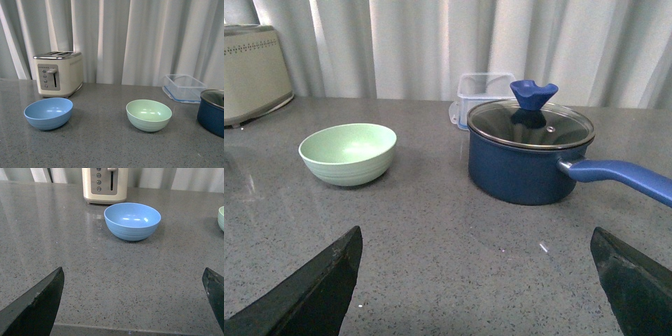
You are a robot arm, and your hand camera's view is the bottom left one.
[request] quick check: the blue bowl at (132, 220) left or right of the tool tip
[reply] right
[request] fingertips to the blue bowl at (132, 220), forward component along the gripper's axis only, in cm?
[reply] 35.3
